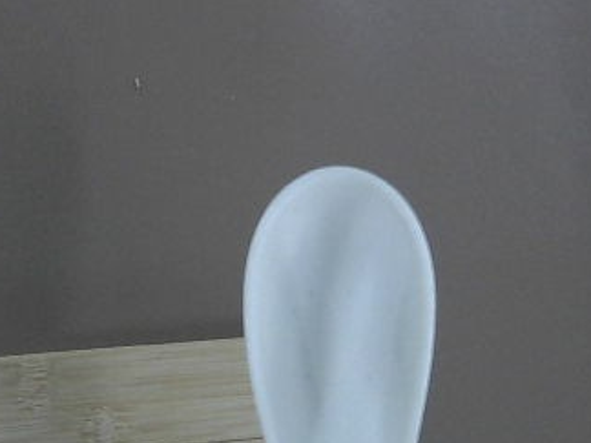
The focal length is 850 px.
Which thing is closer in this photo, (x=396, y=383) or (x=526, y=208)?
(x=396, y=383)

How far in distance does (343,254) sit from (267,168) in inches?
5.49

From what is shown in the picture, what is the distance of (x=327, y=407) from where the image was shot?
164 mm

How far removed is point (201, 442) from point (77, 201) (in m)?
0.099

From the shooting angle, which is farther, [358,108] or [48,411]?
[358,108]

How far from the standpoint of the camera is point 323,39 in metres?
0.331

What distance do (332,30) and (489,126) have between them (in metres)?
0.071

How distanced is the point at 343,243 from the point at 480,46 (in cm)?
18.0

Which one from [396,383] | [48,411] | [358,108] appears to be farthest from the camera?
[358,108]

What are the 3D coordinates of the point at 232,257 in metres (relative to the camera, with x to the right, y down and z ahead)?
(-0.023, 0.013, 0.306)

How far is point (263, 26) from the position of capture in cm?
33.1

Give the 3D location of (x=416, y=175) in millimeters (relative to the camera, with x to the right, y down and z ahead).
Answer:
(45, -17, 319)

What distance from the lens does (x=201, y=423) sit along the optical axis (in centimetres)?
27.5

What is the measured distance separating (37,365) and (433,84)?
0.178 meters

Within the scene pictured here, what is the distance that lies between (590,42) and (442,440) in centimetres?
16.6

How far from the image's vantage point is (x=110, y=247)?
0.305 metres

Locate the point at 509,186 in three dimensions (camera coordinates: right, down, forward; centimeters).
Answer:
(8.1, -1.3, 32.0)

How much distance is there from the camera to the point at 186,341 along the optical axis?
297mm

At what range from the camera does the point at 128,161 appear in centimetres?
31.3

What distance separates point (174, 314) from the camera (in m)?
0.300

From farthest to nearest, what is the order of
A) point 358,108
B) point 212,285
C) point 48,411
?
1. point 358,108
2. point 212,285
3. point 48,411

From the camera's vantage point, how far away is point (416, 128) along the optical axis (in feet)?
1.062
